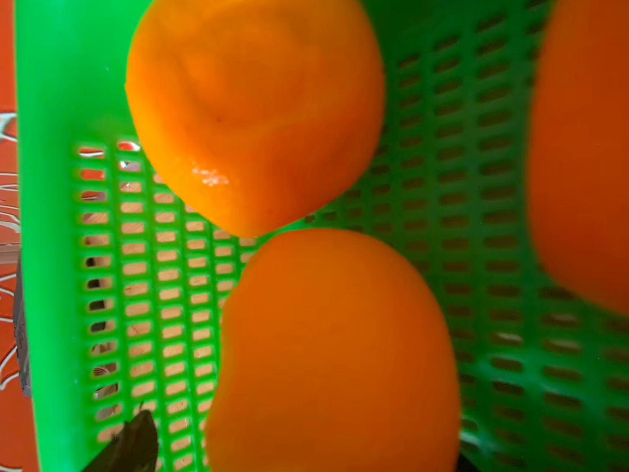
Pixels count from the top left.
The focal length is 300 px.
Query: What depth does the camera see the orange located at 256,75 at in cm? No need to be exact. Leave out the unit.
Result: 8
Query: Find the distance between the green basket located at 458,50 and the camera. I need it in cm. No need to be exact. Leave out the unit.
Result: 9
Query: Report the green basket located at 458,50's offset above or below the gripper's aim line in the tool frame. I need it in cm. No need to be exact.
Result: up 10
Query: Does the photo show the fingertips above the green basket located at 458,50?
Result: no
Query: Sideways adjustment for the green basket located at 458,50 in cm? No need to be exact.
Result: right 5
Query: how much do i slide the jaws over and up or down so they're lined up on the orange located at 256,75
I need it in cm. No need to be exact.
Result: left 1, up 9
